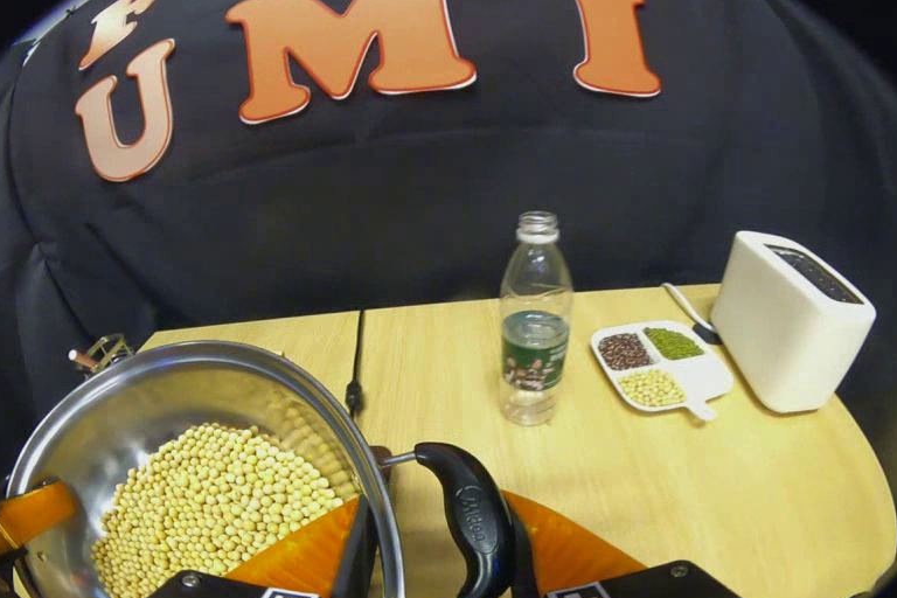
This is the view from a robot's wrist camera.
Give me the depth of the white divided dish at (702, 376). Measure in millimetres.
=> ~335 millimeters.
How broad is the bottle at (536, 277), in millimetres?
=> ~53 millimeters.
